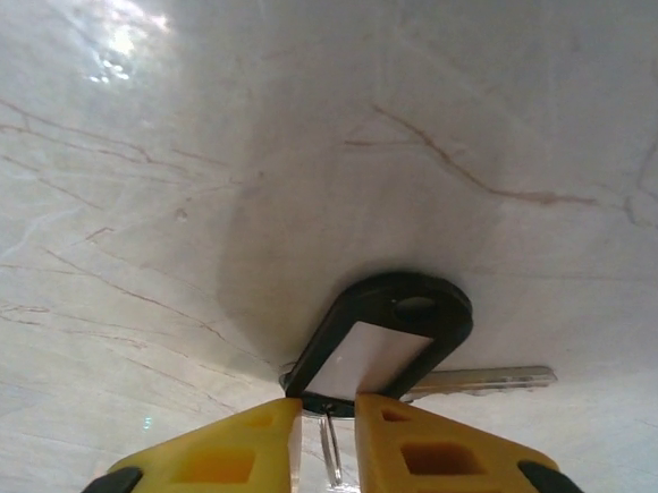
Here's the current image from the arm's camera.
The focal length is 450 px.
**Question:** In terms of distance to the camera, which is greater: point <81, 273> or point <84, 453>?
**Answer:** Point <84, 453>.

**Question:** Would you say point <444, 348> lies more than 30 mm from where the camera is?
**Answer:** Yes.

**Question:** Is it the case that point <301, 286> lies farther from the camera than point <96, 464>?
**Answer:** No.

**Question:** In this picture, how far from the camera is point <123, 468>?
**Answer:** Roughly 63 mm.

**Question:** Quick one: depth of point <380, 306>?
**Answer:** Roughly 65 mm.

**Question:** Distance from point <81, 273> to point <301, 286>?
**Answer:** Roughly 34 mm.

